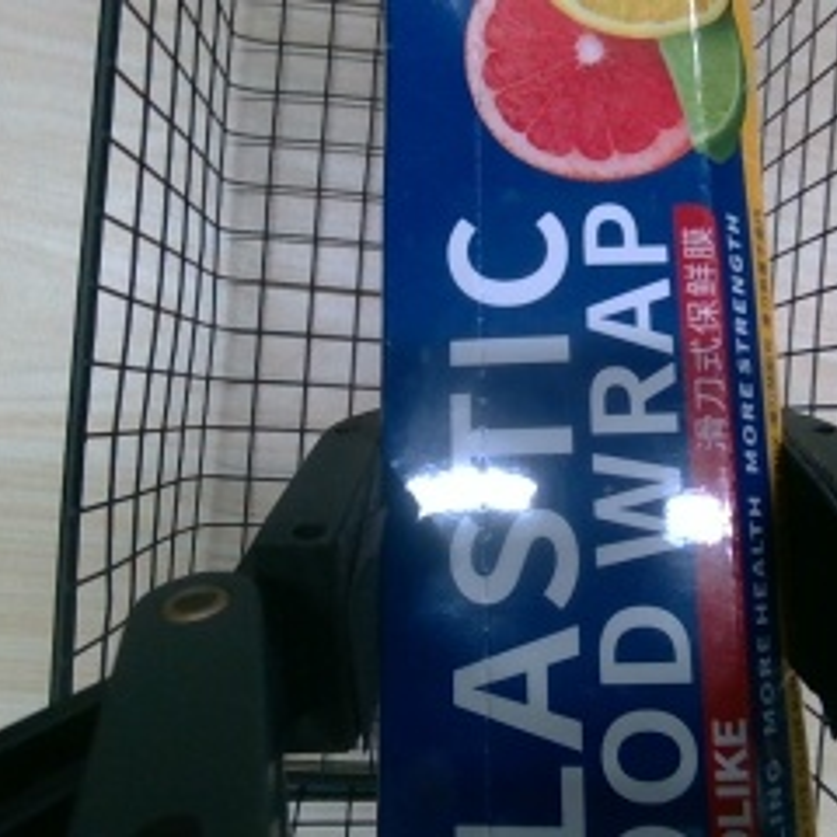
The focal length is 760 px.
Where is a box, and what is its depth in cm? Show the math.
Location: (591, 699)
Edge pixels: (385, 418), (772, 418)
Size in pixels = 772 - 385 = 387 px
Actual size ≈ 3.8 cm
Distance from the camera = focal length × actual size / size in pixels = 760 × 3.8 / 387 = 7.5 cm
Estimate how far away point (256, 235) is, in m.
0.202
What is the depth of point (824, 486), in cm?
7.7
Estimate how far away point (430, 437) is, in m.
0.073
